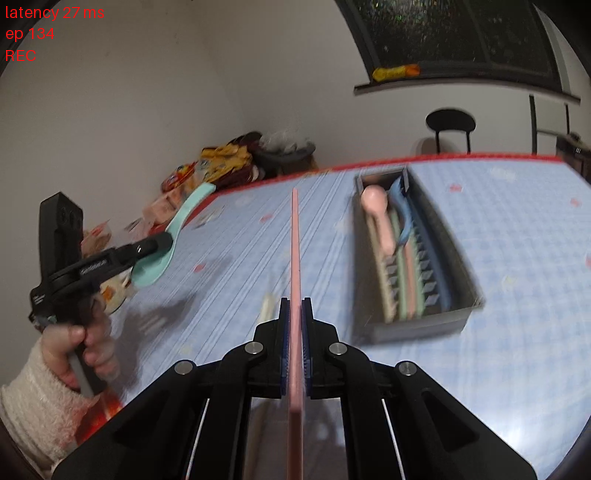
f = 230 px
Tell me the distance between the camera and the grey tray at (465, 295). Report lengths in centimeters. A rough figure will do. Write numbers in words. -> Fourteen centimetres.
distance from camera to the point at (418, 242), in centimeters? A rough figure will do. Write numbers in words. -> Twenty-four centimetres.
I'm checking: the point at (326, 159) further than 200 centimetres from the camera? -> No.
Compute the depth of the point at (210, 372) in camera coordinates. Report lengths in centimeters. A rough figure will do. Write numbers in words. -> Seven centimetres.
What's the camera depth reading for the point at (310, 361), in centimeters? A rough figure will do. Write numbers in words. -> Seven centimetres.
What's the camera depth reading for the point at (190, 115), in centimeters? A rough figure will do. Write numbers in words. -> Ninety-seven centimetres.
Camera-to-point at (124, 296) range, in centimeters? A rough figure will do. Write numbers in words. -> Forty centimetres.
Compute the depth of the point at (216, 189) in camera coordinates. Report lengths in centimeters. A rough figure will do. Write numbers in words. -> Eighty-seven centimetres.
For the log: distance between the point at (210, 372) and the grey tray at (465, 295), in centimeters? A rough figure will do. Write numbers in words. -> Nineteen centimetres.
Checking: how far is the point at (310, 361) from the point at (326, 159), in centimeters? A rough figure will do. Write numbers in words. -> One hundred thirty-three centimetres.
